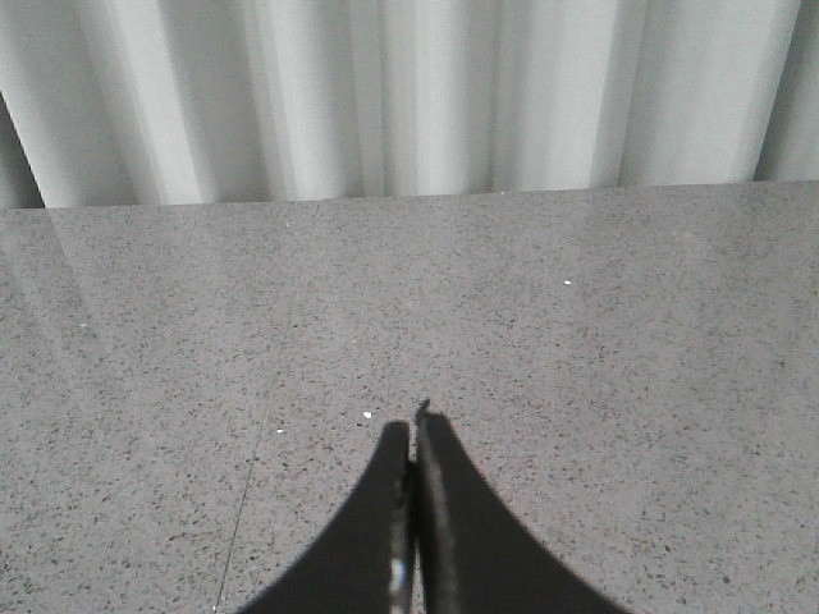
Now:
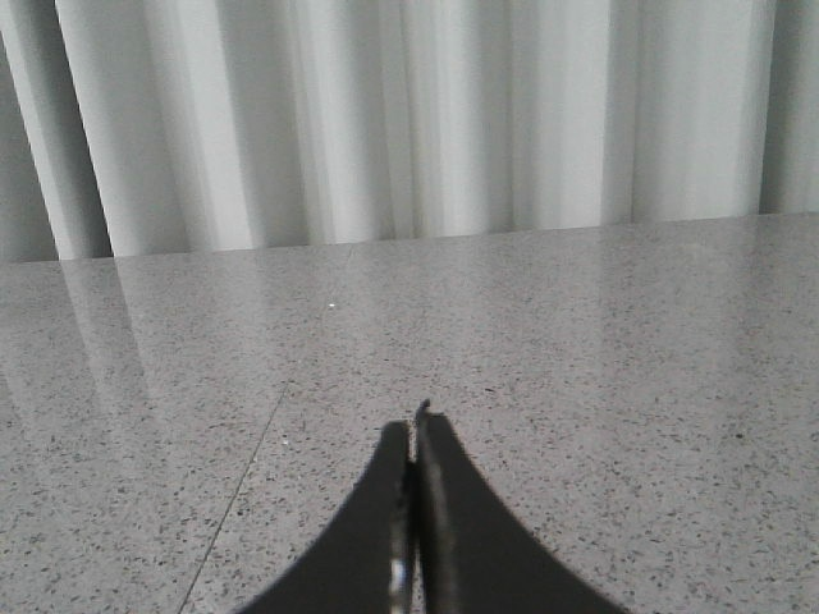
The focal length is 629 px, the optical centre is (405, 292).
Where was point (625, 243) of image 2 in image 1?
[612, 228]
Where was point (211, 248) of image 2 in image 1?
[157, 201]
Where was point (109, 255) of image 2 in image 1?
[40, 205]
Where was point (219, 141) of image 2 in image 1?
[157, 83]
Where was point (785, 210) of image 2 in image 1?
[783, 177]
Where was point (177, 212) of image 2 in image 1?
[113, 156]
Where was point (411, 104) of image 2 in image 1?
[385, 44]
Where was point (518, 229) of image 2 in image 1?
[499, 190]
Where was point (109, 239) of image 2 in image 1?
[37, 187]
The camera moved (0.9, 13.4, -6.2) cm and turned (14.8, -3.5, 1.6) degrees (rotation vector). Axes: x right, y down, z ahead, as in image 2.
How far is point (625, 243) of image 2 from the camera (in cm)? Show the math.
Same point in image 1: (612, 228)
Lens distortion: small
With the camera's turn undone = (612, 228) rotated by (-14.8, 3.5, -1.6) degrees = (657, 385)
Shift in y = 385 - 243 = 142 px
Pixels from centre = 385 - 292 = 93 px
Depth = (focal length * move down - pixels from centre * move ahead) / shift = (629 * 13.4 - 93 * (-6.2)) / 142 = (8428.6 - (-576.6)) / 142 = 9005.2 / 142 = 63.4 cm
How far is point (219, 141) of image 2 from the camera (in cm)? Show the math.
Same point in image 1: (157, 83)
Lens distortion: small
With the camera's turn undone = (157, 83) rotated by (-14.8, 3.5, -1.6) degrees = (208, 261)
Shift in y = 261 - 141 = 120 px
Pixels from centre = 261 - 292 = -31 px
Depth = (focal length * move down - pixels from centre * move ahead) / shift = (629 * 13.4 - (-31) * (-6.2)) / 120 = (8428.6 - 192.2) / 120 = 8236.4 / 120 = 68.6 cm
